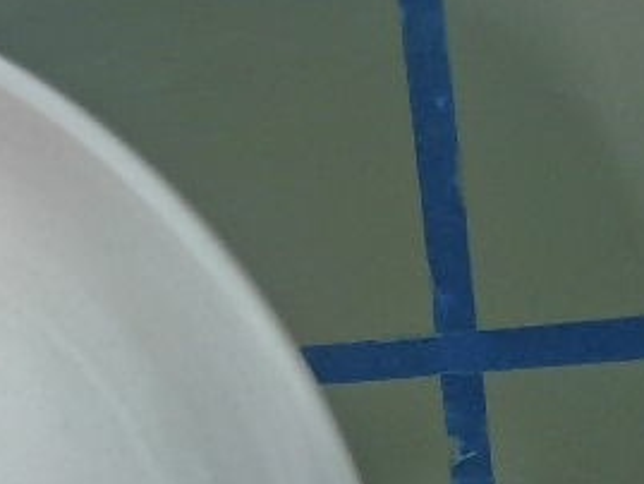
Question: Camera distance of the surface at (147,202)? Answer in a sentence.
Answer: The estimated depth of the surface at (147,202) from the camera is 16.1 centimetres.

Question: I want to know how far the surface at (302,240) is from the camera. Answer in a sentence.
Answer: The surface at (302,240) lies at roughly 26.4 centimetres from the camera.

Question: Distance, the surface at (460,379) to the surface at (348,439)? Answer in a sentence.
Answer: distance from the surface at (460,379) to the surface at (348,439) is roughly 3.1 centimetres

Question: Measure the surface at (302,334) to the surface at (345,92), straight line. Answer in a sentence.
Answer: The direct distance between the surface at (302,334) and the surface at (345,92) works out to 5.8 centimetres.

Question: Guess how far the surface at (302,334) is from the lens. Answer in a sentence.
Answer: Along the camera's viewing axis, the surface at (302,334) is 26.6 centimetres out.

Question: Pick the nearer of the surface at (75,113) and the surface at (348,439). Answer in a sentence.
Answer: Between the surface at (348,439) and the surface at (75,113), the nearer to the camera turns out to be the surface at (75,113).

